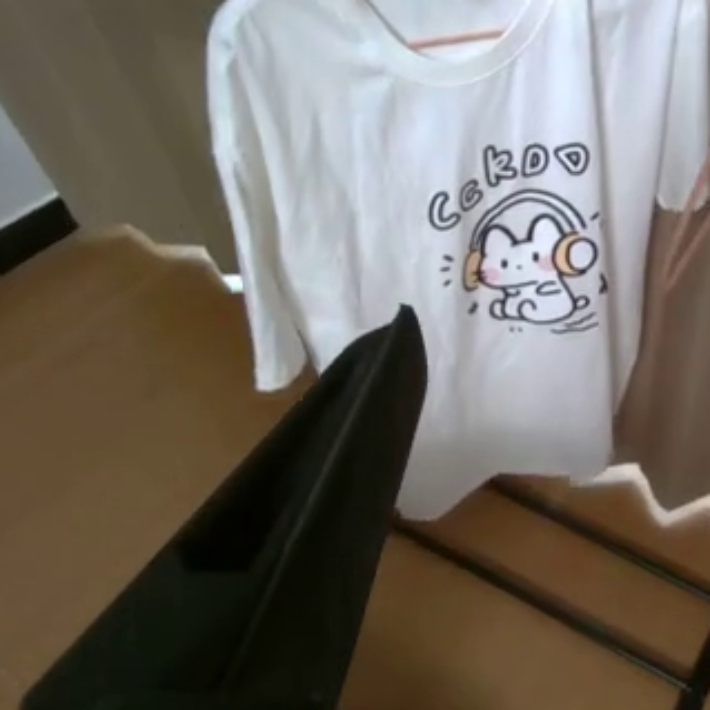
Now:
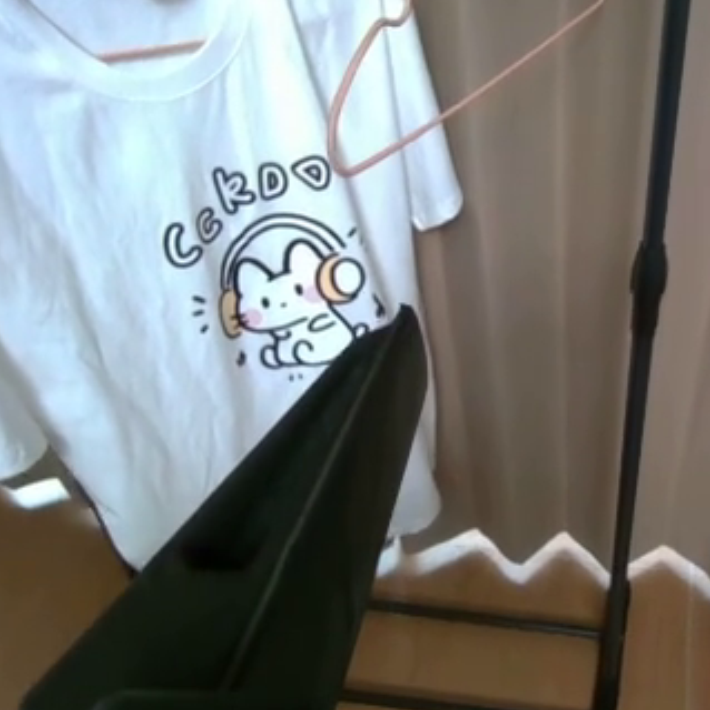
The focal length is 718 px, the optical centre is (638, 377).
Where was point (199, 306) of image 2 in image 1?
[447, 263]
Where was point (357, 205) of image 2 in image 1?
[606, 192]
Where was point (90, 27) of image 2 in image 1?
[409, 17]
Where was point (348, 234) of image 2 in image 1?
[591, 217]
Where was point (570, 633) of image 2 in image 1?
[694, 592]
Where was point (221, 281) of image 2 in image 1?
[470, 243]
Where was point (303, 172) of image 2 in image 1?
[564, 156]
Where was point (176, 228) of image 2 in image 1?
[442, 196]
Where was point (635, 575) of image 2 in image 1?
out of view
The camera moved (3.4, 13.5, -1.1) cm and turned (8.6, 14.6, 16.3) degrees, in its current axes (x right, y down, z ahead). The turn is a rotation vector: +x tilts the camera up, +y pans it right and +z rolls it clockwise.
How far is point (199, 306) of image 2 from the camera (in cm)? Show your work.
In image 1: (447, 263)
Lens distortion: small
Corrected for the turn = (447, 263) rotated by (-8.6, -14.6, -16.3) degrees = (224, 456)
Disparity in y = 456 − 306 = 150 px
Pixels from centre = 456 − 377 = 79 px
Depth = (focal length × move down − pixels from centre × move ahead) / disparity = (718 × 13.5 − 79 × (-1.1)) / 150 = (9693 − (-86.9)) / 150 = 9779.9 / 150 = 65.2 cm
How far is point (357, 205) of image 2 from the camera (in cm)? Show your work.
In image 1: (606, 192)
Lens distortion: small
Corrected for the turn = (606, 192) rotated by (-8.6, -14.6, -16.3) degrees = (384, 339)
Disparity in y = 339 − 205 = 134 px
Pixels from centre = 339 − 377 = -38 px
Depth = (focal length × move down − pixels from centre × move ahead) / disparity = (718 × 13.5 − (-38) × (-1.1)) / 134 = (9693 − 41.8) / 134 = 9651.2 / 134 = 72.0 cm
